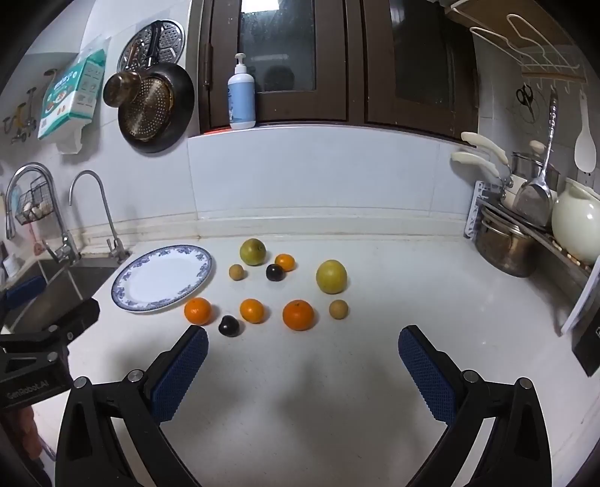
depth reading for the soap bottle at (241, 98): 39.5 centimeters
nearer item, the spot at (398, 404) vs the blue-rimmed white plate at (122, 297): The spot at (398, 404)
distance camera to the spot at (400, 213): 52.2 centimeters
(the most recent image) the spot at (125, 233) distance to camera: 52.7 centimeters
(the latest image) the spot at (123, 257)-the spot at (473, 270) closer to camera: The spot at (473, 270)
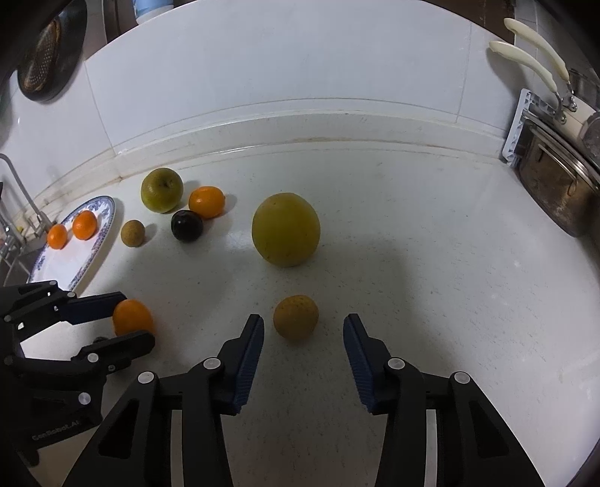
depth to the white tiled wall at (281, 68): 22.3 centimeters
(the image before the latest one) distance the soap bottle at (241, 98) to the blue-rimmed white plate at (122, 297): 46.1 centimeters
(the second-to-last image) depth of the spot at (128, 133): 36.6 centimeters
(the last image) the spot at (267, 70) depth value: 22.4 centimeters
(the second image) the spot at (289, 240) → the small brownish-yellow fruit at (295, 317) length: 4.8 centimeters
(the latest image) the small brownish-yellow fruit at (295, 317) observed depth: 12.4 centimeters
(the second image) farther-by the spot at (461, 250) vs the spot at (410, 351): 4.6 centimeters
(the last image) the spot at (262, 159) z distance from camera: 27.5 centimeters
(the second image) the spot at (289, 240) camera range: 14.4 centimeters
